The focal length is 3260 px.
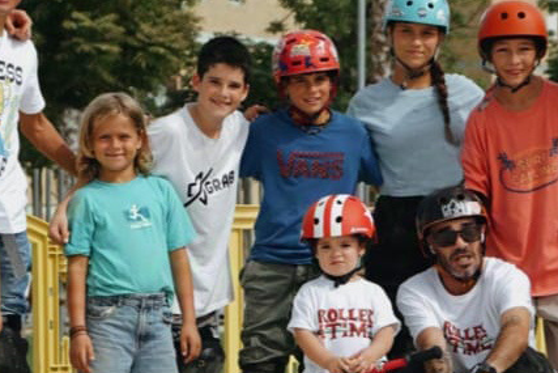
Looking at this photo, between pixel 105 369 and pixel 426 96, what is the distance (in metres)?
1.78

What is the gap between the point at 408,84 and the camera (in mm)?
13435

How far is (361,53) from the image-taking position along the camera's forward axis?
221 ft

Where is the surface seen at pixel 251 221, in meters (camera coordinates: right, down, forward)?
(-0.14, 0.19, 17.08)

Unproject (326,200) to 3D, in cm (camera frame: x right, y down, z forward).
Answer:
(18, 5, 1246)

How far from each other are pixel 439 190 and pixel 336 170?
483 millimetres

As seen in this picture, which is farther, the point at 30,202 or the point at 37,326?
the point at 30,202

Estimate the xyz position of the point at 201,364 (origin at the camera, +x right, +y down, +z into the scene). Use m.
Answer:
(-0.32, 0.73, 13.34)

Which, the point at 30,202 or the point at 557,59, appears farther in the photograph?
the point at 557,59

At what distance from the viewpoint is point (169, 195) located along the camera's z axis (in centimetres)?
1290

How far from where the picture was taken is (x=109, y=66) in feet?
180

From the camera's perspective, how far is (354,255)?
40.7 ft

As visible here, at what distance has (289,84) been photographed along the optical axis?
13.1 m

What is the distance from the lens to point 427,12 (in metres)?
13.1

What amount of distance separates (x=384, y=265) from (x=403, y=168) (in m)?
0.42

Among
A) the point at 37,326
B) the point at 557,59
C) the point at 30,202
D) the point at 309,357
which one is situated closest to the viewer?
the point at 309,357

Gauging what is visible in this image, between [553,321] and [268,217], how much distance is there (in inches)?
48.6

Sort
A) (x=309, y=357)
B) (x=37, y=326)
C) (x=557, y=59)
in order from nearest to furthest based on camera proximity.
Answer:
(x=309, y=357), (x=37, y=326), (x=557, y=59)

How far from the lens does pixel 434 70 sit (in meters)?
13.4

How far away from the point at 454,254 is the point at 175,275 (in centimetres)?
122

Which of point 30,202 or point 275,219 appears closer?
point 275,219

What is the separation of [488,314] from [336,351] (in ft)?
2.11

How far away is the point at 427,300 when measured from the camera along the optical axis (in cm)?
1261
